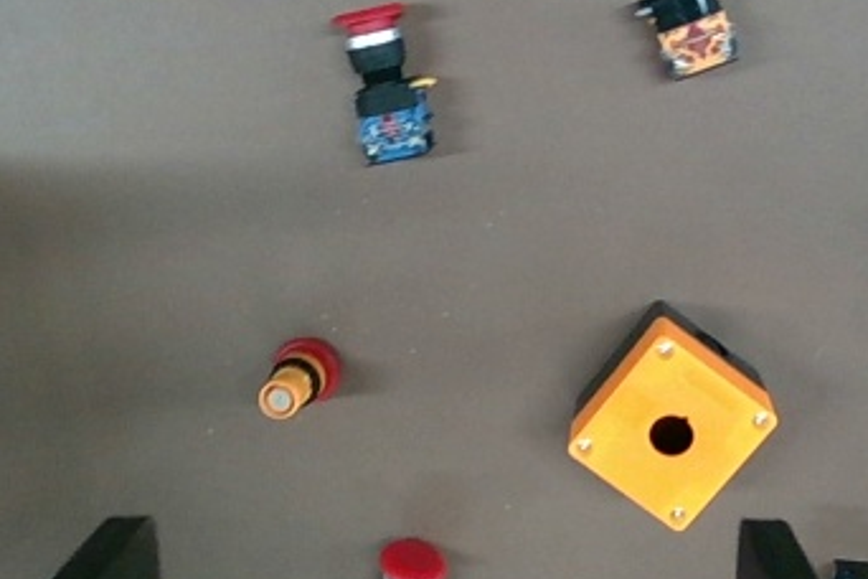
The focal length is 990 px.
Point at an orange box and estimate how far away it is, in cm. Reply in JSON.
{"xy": [678, 410], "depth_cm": 47.7}
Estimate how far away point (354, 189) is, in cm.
53.7
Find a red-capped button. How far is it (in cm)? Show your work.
Position in the image: (412, 562)
Edge pixels: (381, 565), (445, 565)
Apparent size = 445 - 381 = 64 px
Actual size ≈ 3.6 cm
Distance = focal length · actual size / apparent size = 990 · 3.6 / 64 = 55.7 cm
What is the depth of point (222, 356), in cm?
56.6
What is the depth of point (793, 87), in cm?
50.3
